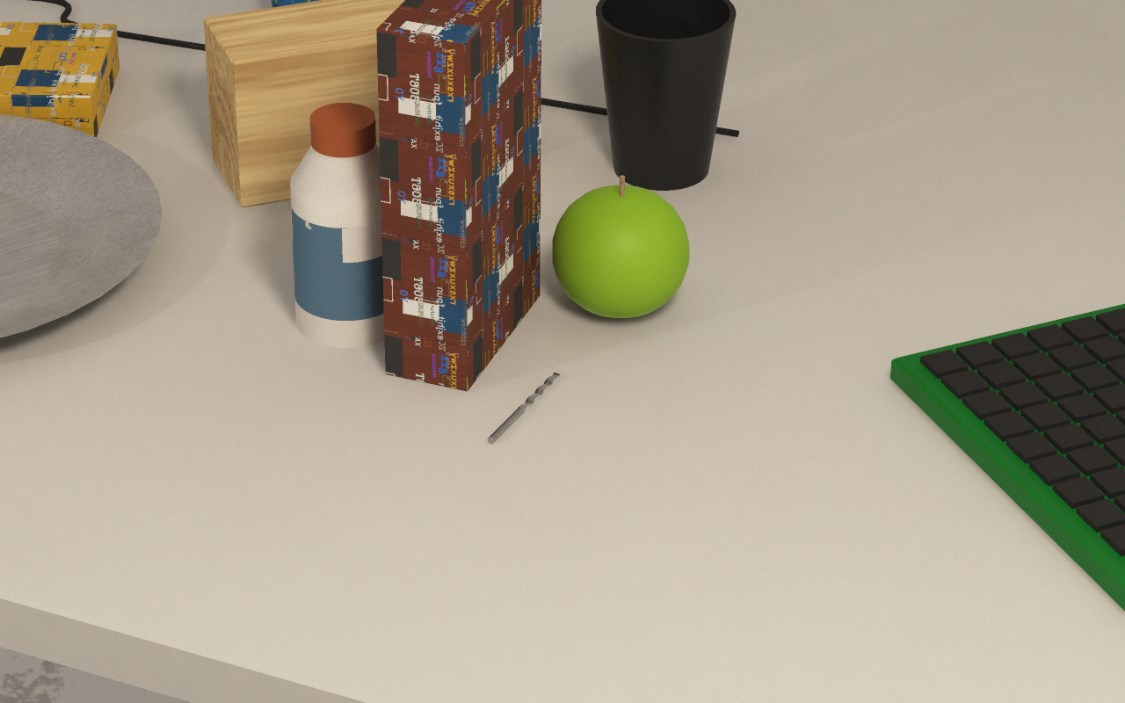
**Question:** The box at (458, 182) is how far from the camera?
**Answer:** 1.34 m

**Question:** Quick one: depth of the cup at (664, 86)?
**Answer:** 1.52 m

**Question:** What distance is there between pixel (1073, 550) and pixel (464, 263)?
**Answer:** 0.30 m

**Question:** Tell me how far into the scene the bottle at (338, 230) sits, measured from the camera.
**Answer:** 1.39 m

